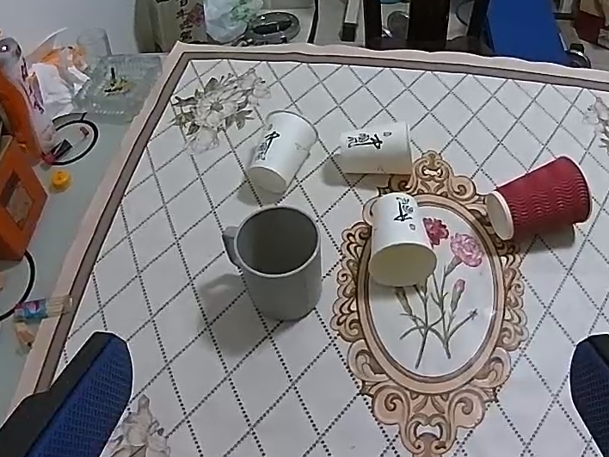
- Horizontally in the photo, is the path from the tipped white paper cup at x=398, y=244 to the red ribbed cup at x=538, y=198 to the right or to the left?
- right
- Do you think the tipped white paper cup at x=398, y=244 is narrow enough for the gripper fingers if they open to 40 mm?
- no
